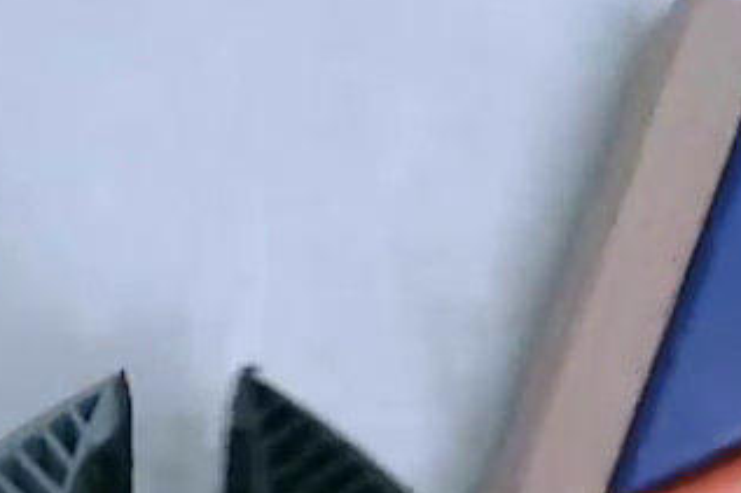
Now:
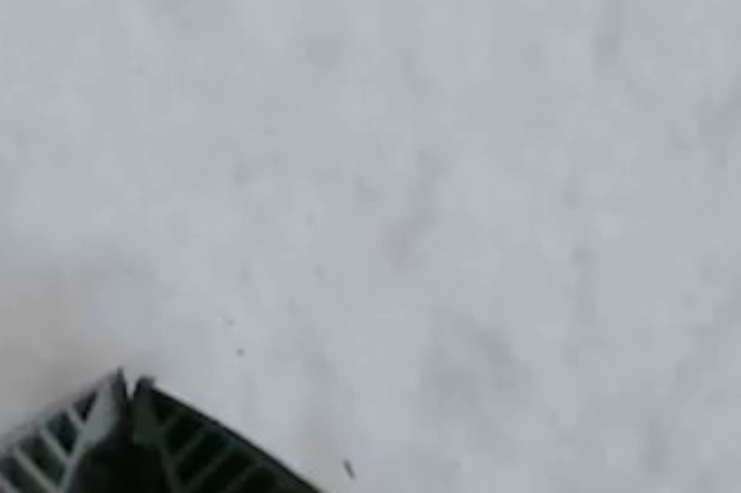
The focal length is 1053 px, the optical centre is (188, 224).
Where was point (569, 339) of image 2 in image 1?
out of view
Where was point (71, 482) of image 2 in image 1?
on the gripper
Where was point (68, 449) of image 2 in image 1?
on the gripper
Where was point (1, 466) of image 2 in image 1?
on the gripper
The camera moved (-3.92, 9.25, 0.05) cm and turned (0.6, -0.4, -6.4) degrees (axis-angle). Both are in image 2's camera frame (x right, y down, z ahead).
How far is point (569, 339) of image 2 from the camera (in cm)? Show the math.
Same point in image 1: out of view, so can't triangulate
Depth by eye: about 13.3 cm
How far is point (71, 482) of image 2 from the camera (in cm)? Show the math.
Same point in image 1: it moves with the camera, so can't triangulate
Depth by eye: about 10.7 cm
